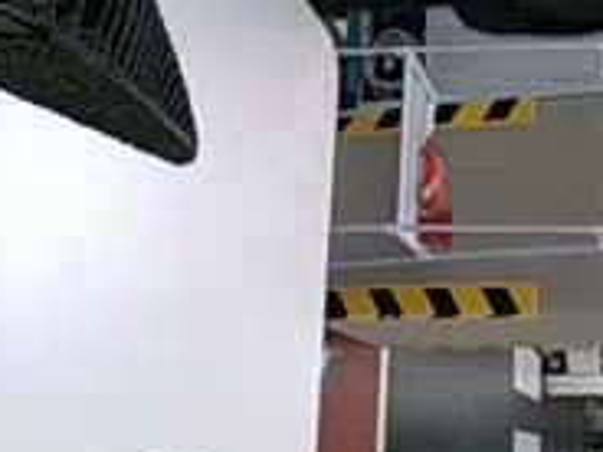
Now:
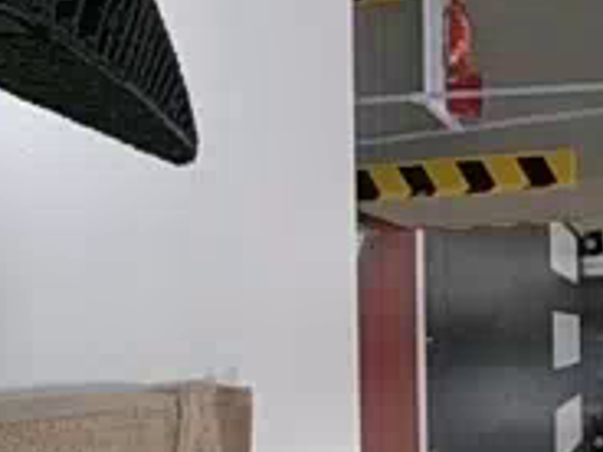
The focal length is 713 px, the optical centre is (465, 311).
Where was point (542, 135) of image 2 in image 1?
[506, 268]
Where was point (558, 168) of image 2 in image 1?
[521, 300]
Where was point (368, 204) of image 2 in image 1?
[336, 322]
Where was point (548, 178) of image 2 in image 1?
[511, 308]
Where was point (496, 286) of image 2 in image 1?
[458, 404]
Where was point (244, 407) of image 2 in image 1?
out of view
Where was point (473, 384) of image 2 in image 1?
out of view
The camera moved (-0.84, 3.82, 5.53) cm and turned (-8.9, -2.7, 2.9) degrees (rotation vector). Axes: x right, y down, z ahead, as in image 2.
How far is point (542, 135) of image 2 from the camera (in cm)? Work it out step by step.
Same point in image 1: (506, 268)
Lens distortion: small
Corrected for the turn = (506, 268) rotated by (8.9, 2.7, -2.9) degrees = (536, 152)
Disparity in y = 152 − 135 = 17 px
Pixels from centre = 152 − 311 = -159 px
Depth = (focal length × move down − pixels from centre × move ahead) / disparity = (713 × 3.82 − (-159) × 5.53) / 17 = (2723.66 − (-879.27)) / 17 = 3602.93 / 17 = 211.9 cm
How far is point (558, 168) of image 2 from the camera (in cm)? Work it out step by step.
Same point in image 1: (521, 300)
Lens distortion: small
Corrected for the turn = (521, 300) rotated by (8.9, 2.7, -2.9) degrees = (553, 184)
Disparity in y = 184 − 168 = 16 px
Pixels from centre = 184 − 311 = -127 px
Depth = (focal length × move down − pixels from centre × move ahead) / disparity = (713 × 3.82 − (-127) × 5.53) / 16 = (2723.66 − (-702.31)) / 16 = 3425.97 / 16 = 214.1 cm
